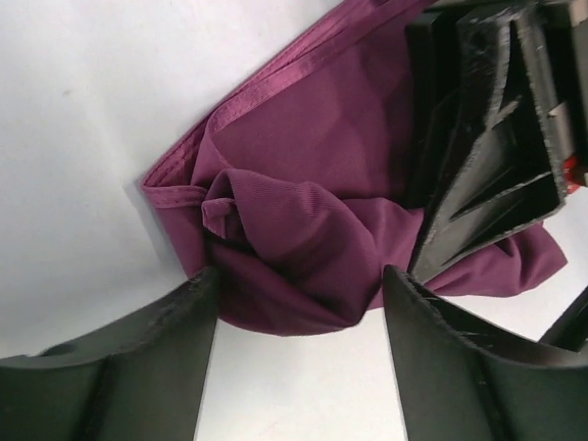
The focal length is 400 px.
Q: How far away from the viewer does the surface at 523,38 sit? I need it in inches.
A: 5.8 inches
Q: Need the closer of the surface at 126,274 and the surface at 205,291 to the camera.
A: the surface at 205,291
Q: Is the surface at 161,261 further back in the scene than the surface at 489,165? (Y/N)
A: N
Q: What depth would a depth sensor at the camera report for the surface at 138,155? I need it in inches.
A: 6.0 inches
Q: How far does the surface at 37,350 lie from the point of view of this shot? I need it in inches.
A: 5.3 inches
Q: Length of the straight line joining the surface at 37,350 and the surface at 126,274? I need it in inches.
A: 1.5 inches
